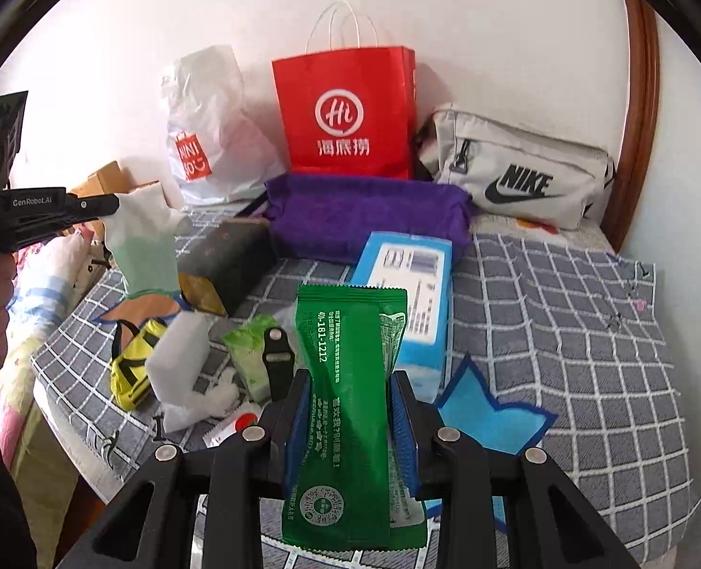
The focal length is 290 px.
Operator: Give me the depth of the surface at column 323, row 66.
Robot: 0.385 m
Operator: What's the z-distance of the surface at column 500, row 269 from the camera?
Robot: 0.338 m
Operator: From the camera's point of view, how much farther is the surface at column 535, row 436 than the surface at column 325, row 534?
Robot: 0.110 m
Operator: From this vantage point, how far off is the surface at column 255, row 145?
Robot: 0.491 m
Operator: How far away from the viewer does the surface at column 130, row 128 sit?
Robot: 0.644 m
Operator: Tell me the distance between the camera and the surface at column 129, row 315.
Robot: 0.328 m
